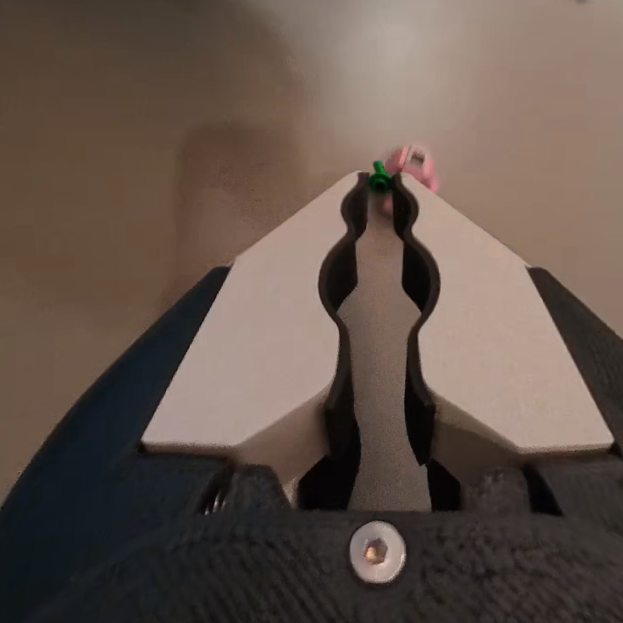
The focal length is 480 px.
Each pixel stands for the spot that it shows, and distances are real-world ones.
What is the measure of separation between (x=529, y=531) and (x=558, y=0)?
0.302m

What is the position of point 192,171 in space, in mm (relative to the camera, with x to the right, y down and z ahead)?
(-45, -56, 188)

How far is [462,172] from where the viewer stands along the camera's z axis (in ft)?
0.657

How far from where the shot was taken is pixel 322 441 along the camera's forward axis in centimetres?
7.8

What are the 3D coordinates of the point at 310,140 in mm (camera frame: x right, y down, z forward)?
(0, -74, 197)

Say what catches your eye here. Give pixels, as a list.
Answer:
- pink build [413,165]

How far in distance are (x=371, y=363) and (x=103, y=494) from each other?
0.116 metres

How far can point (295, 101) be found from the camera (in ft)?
0.658

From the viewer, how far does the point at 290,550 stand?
0.057 metres

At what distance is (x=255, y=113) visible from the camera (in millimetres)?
198

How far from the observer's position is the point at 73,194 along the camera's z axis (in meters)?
0.181

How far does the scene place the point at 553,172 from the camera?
8.09 inches

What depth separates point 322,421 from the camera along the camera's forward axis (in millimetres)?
76
